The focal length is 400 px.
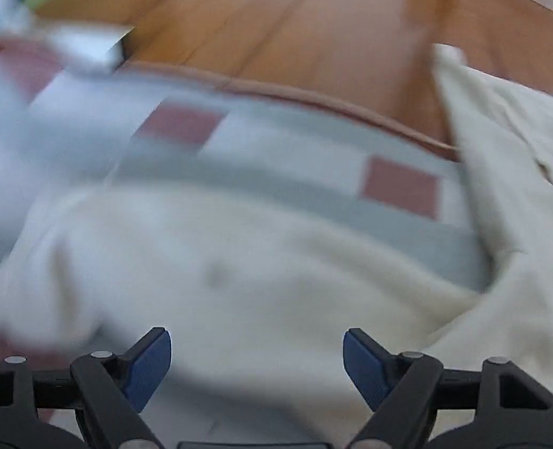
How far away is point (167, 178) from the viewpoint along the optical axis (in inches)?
12.01

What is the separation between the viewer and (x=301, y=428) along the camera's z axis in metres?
0.197

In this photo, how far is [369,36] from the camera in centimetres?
52.0

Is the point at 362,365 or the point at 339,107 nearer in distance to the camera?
the point at 362,365

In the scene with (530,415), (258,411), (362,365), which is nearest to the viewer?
(530,415)

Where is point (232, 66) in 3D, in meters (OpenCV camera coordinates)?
(-0.049, -0.186, 0.435)

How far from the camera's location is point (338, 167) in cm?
33.4

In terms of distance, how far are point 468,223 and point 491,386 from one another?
274 mm

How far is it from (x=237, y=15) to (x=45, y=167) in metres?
0.368

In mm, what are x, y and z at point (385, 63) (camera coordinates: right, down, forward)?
(143, -212, 476)

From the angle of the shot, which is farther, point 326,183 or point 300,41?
point 300,41

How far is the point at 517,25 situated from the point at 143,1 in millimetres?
793

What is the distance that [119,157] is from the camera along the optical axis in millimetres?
313

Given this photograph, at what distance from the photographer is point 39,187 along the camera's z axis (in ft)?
0.927

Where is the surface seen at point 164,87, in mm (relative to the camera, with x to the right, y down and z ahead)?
(-112, -142, 378)

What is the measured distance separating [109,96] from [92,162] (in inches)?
3.71

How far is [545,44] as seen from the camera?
0.683 meters

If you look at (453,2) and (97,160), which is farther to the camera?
(453,2)

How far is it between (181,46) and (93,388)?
47.1cm

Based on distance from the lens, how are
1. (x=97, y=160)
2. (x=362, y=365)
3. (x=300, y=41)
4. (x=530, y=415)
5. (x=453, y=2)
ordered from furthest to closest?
1. (x=453, y=2)
2. (x=300, y=41)
3. (x=97, y=160)
4. (x=362, y=365)
5. (x=530, y=415)

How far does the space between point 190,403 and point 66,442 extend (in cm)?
15.6

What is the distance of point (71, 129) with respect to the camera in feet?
1.069

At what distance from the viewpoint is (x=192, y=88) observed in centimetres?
38.1
